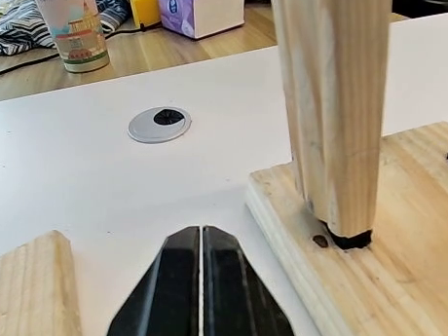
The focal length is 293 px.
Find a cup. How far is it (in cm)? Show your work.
Position in the image: (68, 9)
Edges: (40, 14), (94, 0)
Apparent span = √((94 − 40)² + (14 − 0)²) = 56 px
Actual span ≈ 6.9 cm
Distance from the camera = focal length × actual span ÷ apparent span = 293 × 6.9 ÷ 56 = 36.1 cm
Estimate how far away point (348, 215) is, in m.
0.119
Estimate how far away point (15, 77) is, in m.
0.427
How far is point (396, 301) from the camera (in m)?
0.115
